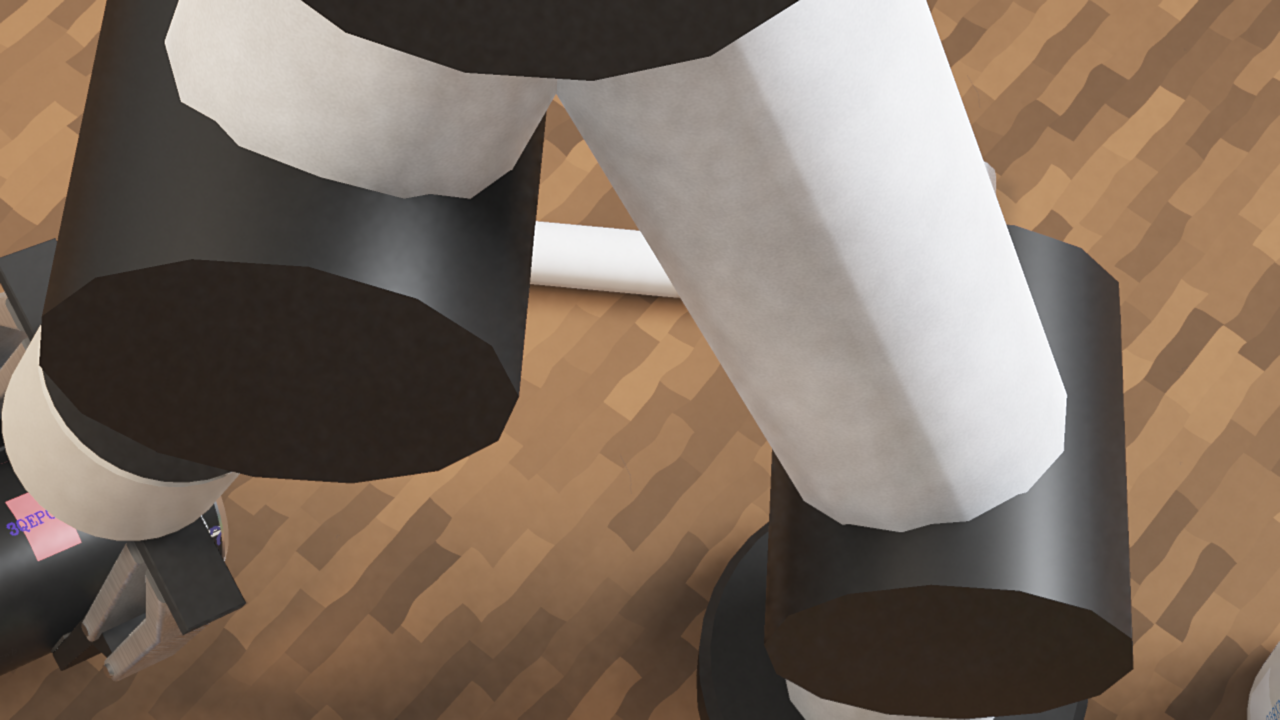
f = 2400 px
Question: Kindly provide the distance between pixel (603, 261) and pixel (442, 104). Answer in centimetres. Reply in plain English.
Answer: From pixel (603, 261) to pixel (442, 104) it is 46.8 cm.

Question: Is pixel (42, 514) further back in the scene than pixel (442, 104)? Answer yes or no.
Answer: yes

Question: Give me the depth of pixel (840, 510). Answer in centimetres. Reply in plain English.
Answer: Measured from the camera, pixel (840, 510) is 65.9 cm away.

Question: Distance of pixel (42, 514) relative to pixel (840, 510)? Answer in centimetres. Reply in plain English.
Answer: Straight-line distance, pixel (840, 510) to pixel (42, 514): 28.8 cm.

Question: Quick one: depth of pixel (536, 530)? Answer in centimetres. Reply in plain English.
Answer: Along the camera's viewing axis, pixel (536, 530) is 91.4 cm out.

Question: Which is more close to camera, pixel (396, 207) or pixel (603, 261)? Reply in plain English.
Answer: Out of pixel (396, 207) and pixel (603, 261), closest to the camera is pixel (396, 207).

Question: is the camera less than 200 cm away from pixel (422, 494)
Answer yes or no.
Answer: yes

